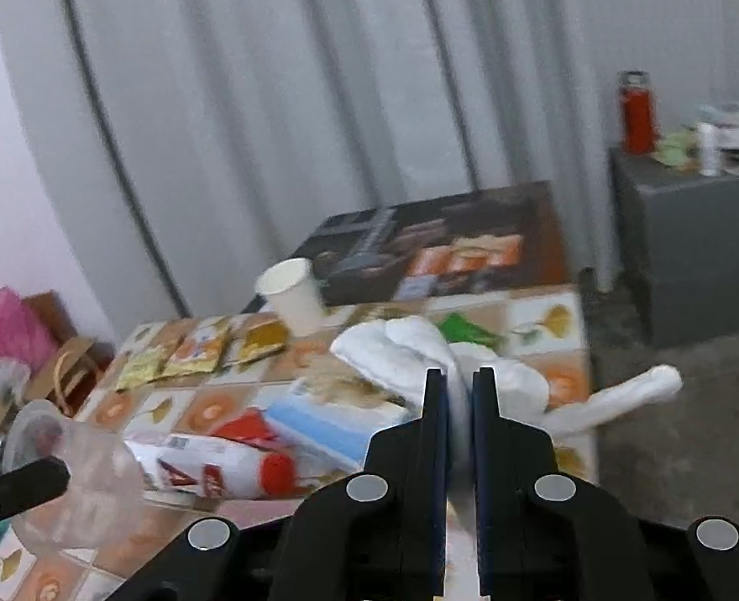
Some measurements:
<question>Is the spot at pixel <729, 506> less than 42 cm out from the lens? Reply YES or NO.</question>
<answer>NO</answer>
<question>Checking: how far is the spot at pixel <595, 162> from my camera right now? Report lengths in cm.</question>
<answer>approximately 108.5 cm</answer>
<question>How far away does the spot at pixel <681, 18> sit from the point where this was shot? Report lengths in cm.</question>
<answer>approximately 90.4 cm</answer>
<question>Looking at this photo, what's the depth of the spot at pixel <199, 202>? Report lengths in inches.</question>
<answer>approximately 55.1 in</answer>
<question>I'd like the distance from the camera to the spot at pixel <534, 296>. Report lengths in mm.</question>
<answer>approximately 569 mm</answer>
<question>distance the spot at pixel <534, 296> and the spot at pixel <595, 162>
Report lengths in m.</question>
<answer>approximately 0.692 m</answer>
